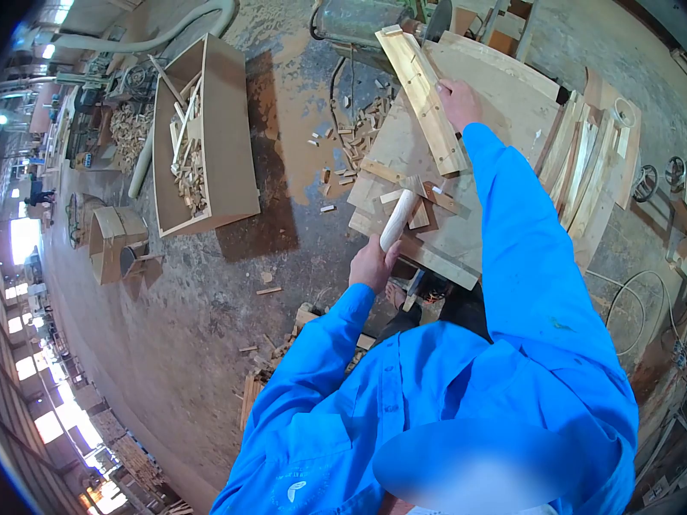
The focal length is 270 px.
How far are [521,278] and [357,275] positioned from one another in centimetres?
35.5

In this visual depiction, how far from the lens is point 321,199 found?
4.904 ft

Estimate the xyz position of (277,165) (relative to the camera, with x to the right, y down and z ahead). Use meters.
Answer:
(-0.420, -0.573, 1.555)

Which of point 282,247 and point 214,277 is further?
point 214,277

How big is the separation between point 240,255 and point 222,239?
20.8 centimetres

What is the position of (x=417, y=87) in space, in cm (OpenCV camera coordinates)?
(16.2, -38.9, 49.6)

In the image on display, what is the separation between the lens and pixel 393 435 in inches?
8.52

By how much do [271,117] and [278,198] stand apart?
565 mm

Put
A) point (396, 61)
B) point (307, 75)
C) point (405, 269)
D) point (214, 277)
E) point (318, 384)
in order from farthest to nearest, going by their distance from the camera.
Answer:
1. point (214, 277)
2. point (307, 75)
3. point (405, 269)
4. point (396, 61)
5. point (318, 384)

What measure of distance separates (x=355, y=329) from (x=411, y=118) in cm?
47.5

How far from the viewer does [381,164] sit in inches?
22.35

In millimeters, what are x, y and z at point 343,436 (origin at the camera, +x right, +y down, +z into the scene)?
(-2, 176, 218)

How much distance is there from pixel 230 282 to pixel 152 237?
1.18 metres

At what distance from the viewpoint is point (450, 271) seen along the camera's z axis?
1.899 ft

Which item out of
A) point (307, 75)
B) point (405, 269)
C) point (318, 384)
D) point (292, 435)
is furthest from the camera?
point (307, 75)

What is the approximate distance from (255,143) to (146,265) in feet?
5.93

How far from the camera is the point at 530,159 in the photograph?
45.8 centimetres

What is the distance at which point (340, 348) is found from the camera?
17.63 inches

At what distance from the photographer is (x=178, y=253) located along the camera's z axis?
1.99 m

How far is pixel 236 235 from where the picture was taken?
1750 millimetres

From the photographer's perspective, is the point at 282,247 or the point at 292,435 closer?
the point at 292,435

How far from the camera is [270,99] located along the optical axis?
5.028 feet
